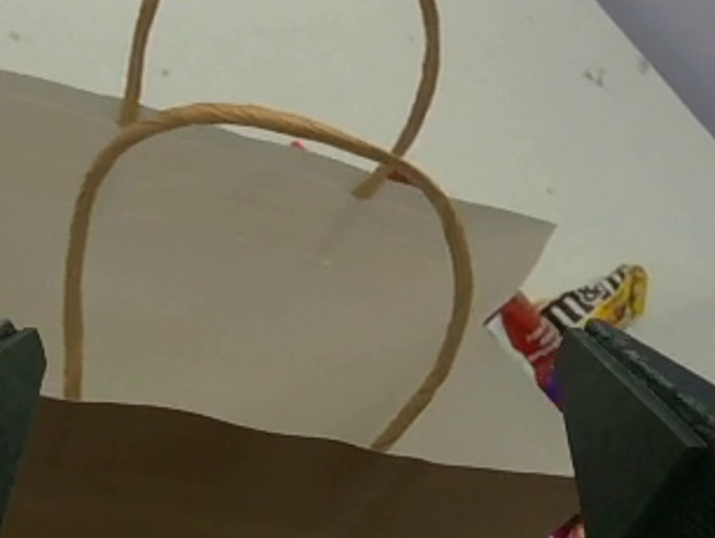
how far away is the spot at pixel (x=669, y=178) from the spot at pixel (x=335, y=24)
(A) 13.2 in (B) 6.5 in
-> A
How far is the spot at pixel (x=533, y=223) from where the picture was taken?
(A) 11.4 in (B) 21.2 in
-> A
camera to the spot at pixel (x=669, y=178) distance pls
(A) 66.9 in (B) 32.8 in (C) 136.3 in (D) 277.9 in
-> B
